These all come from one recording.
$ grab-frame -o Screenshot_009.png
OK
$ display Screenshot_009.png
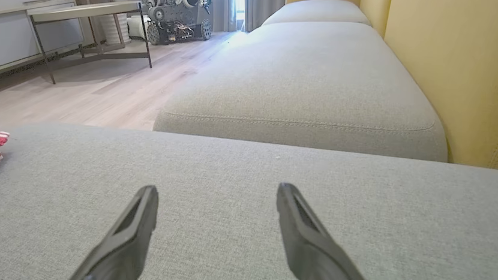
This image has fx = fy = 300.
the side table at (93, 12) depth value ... 6.4 ft
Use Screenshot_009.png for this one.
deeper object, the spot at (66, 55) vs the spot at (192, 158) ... the spot at (66, 55)
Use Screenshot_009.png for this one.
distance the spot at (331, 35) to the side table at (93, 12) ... 5.4 ft
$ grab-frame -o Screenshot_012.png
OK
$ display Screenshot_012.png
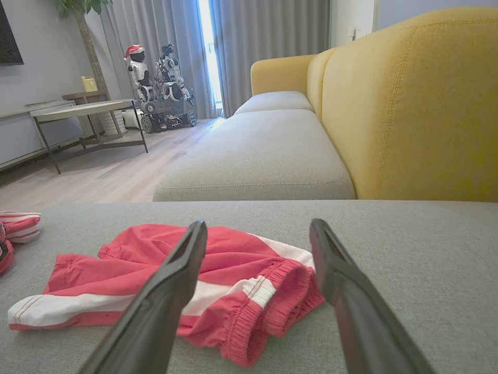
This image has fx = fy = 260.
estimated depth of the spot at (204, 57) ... 11.9 ft
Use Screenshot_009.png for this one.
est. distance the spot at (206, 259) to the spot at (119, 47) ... 10.9 ft
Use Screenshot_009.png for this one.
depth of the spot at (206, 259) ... 0.7 ft
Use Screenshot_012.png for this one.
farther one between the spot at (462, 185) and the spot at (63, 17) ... the spot at (63, 17)
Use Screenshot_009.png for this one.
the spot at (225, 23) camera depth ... 12.1 ft
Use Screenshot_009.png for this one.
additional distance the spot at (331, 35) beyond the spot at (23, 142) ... 2.3 ft
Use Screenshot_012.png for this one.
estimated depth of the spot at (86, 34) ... 10.1 ft
